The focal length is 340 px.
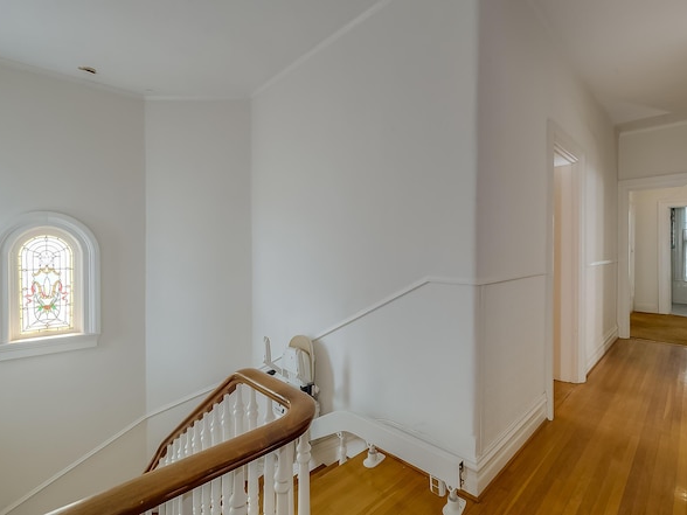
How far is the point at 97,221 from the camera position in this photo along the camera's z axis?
3.28 meters

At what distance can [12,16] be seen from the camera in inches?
90.2

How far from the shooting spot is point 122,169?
3.43m

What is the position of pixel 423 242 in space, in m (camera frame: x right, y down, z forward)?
(0.48, -0.09, 2.03)

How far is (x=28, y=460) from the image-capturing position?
9.54 ft

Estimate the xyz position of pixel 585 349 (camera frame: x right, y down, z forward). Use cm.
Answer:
(230, 88, 325)

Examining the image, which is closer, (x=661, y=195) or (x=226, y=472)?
(x=226, y=472)

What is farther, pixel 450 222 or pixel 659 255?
pixel 659 255

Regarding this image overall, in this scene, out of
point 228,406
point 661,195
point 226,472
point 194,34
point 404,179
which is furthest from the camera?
point 661,195

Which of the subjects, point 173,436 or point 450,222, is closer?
point 450,222

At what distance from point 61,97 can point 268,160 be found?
6.38ft

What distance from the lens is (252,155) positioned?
12.4ft

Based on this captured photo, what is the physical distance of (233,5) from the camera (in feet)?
7.34

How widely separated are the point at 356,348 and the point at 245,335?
72.2 inches

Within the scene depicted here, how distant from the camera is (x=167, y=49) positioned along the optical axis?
2737 millimetres

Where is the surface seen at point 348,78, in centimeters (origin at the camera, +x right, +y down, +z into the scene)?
(4, -133, 251)

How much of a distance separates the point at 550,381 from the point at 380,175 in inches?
78.3

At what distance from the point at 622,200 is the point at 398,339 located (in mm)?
4339

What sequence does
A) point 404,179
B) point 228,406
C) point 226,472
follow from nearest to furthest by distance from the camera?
point 226,472 → point 228,406 → point 404,179

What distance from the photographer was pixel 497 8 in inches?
74.2

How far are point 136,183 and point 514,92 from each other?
354 cm

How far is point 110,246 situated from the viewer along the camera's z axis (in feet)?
11.0

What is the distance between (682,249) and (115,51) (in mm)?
9441
